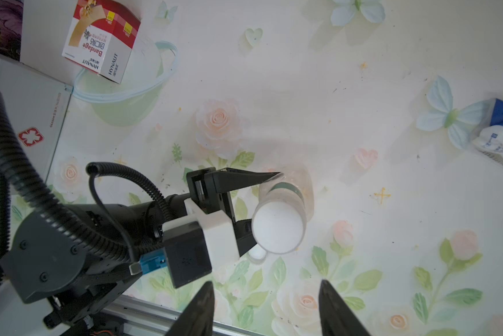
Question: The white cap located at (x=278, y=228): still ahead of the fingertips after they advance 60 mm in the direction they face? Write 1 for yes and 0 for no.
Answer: 0

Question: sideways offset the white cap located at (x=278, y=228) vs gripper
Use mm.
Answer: Right: 8 mm.

